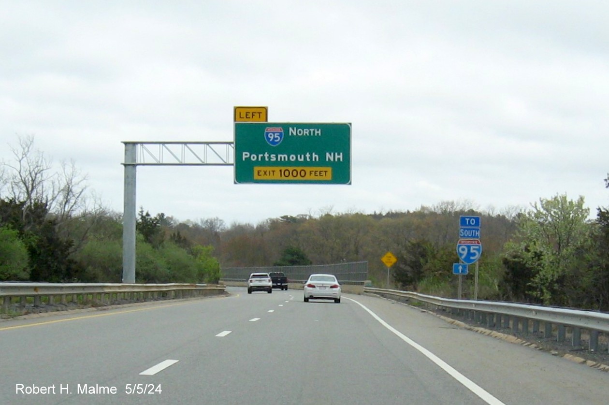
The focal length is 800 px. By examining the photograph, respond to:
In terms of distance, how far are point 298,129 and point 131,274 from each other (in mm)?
9462

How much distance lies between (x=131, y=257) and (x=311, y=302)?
9235 millimetres

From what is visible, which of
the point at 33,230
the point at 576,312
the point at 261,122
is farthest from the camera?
the point at 33,230

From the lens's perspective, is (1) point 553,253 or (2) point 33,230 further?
(1) point 553,253

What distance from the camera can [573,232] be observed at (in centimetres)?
7125

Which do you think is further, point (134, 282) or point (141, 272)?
point (141, 272)

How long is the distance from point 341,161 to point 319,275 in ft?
26.3

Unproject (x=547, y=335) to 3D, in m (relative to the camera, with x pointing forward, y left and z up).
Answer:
(15.89, -4.81, -2.63)

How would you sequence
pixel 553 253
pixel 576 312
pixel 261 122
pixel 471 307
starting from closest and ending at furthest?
pixel 576 312, pixel 471 307, pixel 261 122, pixel 553 253

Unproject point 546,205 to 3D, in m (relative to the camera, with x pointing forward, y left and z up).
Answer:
(72.62, -21.94, -0.28)

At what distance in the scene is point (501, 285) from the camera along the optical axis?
6009 cm

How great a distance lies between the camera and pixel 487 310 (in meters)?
20.3

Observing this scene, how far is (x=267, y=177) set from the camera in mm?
31641

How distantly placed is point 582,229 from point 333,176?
4523 cm

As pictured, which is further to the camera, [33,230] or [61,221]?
[61,221]

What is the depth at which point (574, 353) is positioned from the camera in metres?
13.7

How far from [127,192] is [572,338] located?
72.6 feet

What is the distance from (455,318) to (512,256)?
4701cm

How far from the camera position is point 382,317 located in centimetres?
2508

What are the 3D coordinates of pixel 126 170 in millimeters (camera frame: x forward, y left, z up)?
(32969, 7298, 1301)

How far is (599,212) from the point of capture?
155ft

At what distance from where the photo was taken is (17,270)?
156 ft

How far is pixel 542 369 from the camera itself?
11.6m
